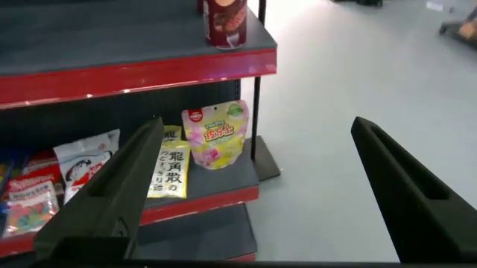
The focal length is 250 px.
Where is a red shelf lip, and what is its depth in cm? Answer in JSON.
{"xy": [39, 88], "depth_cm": 33.1}
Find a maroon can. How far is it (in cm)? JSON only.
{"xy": [231, 32], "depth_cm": 35.4}
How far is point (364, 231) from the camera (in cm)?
113.1
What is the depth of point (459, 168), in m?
1.422
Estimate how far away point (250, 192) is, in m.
0.701
